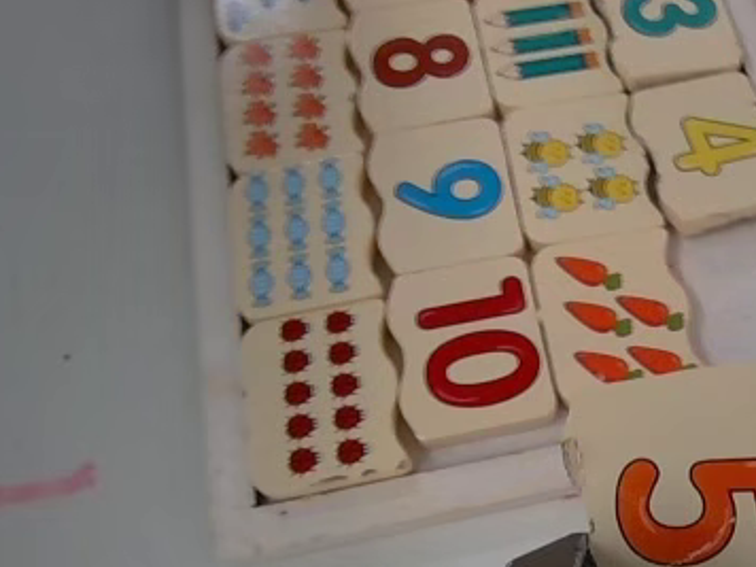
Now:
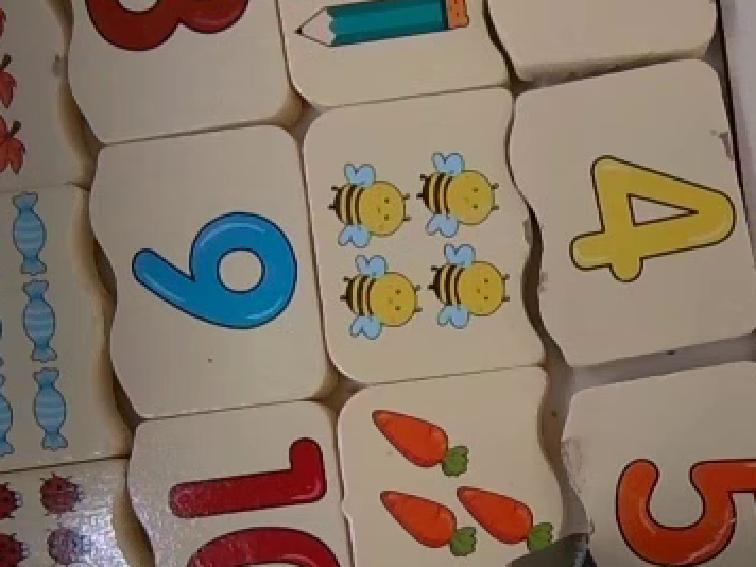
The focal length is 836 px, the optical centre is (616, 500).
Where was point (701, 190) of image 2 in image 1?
[749, 129]
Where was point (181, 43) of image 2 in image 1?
[428, 83]
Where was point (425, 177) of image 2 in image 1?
[580, 136]
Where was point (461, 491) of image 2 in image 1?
[619, 298]
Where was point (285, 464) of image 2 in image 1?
[497, 292]
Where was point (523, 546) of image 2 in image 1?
[664, 329]
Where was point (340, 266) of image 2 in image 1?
[530, 183]
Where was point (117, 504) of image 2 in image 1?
[379, 325]
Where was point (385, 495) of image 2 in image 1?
[567, 305]
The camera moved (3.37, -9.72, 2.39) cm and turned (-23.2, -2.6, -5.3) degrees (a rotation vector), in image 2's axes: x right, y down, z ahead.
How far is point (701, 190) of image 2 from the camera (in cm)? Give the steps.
In image 1: (749, 129)
Lens distortion: small
Without the rotation = (749, 129) rotated by (23.2, 2.6, 5.3) degrees = (906, -384)
Shift in y = -384 - 190 = -574 px
Pixels from centre = -384 - 500 = -884 px
Depth = (focal length * move down - pixels from centre * move ahead) / shift = (836 * (-9.72) - (-884) * 2.39) / (-574) = (-8125.92 - (-2112.76)) / (-574) = -6013.16 / (-574) = 10.5 cm
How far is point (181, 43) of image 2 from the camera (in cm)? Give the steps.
In image 1: (428, 83)
Lens distortion: too large to triangulate
Depth by eye ~ 10.4 cm
